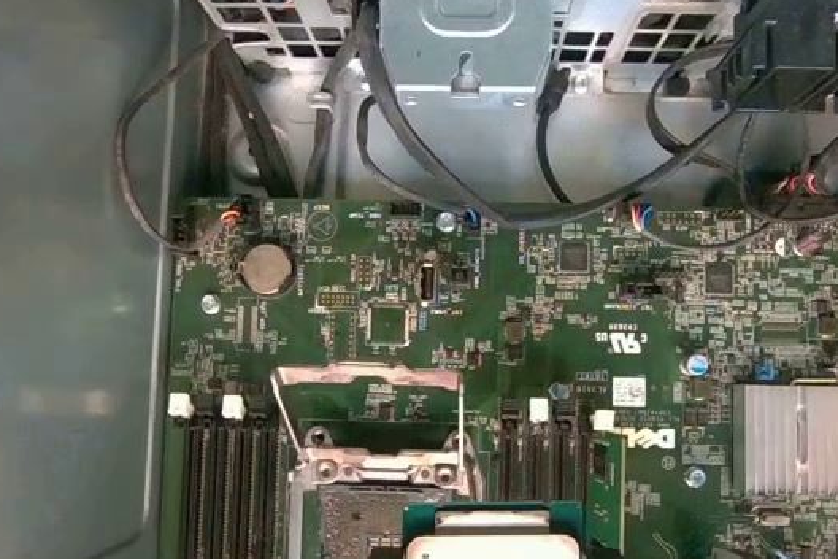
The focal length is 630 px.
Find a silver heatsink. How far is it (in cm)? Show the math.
Position in the image: (797, 432)
Edge pixels: (797, 386), (797, 494)
Apparent size = 494 − 386 = 108 px
Physical size ≈ 4.1 cm
Depth = focal length × physical size ÷ apparent size = 630 × 4.1 ÷ 108 = 23.9 cm
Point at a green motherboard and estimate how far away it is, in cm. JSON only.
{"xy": [603, 348], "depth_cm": 25.1}
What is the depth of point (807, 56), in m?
0.18
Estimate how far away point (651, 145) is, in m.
0.27
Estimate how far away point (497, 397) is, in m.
0.25
